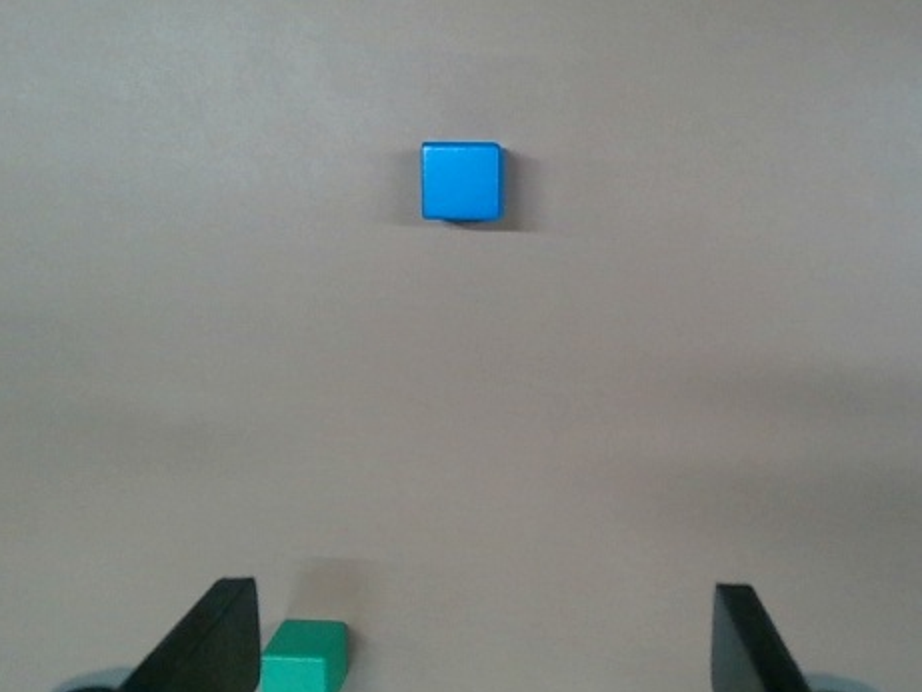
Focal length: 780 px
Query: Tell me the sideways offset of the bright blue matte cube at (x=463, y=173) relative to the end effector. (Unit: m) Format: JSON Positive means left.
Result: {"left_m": 0.039}
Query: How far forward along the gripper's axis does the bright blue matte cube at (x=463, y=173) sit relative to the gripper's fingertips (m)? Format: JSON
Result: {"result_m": 0.355}
